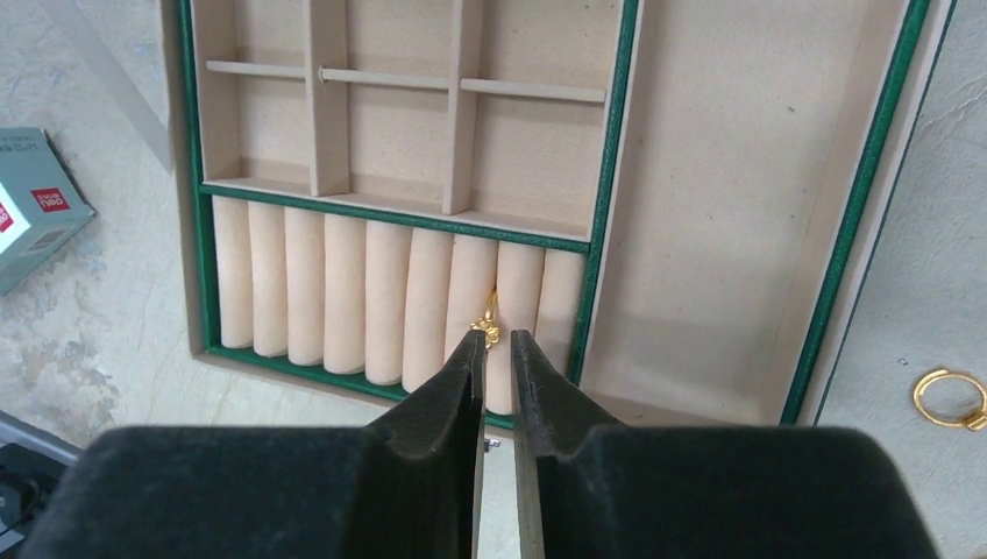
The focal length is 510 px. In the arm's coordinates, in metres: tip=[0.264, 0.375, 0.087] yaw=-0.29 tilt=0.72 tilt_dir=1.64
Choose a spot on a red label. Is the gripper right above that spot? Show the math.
Red label: at (49, 197)
Where the gripper would land: (514, 321)
Offset right in the image: about -0.262 m
Offset up in the image: about 0.036 m
Image right, in the arm's axes = (cos(yaw), sin(yaw)) = (cos(-0.29), sin(-0.29)) = (0.958, -0.286)
Image up, in the arm's axes = (-sin(yaw), cos(yaw)) = (0.286, 0.958)
Move = offset right * image right + offset up * image up = -0.262 * (0.958, -0.286) + 0.036 * (0.286, 0.958) = (-0.241, 0.109) m
Goal = tip + move = (0.264, 0.375) + (-0.241, 0.109) = (0.023, 0.484) m
Length of the move = sqrt((-0.241)^2 + 0.109^2) = 0.265 m
Lined up (within 0.02 m)? 0.265 >= 0.02, so no
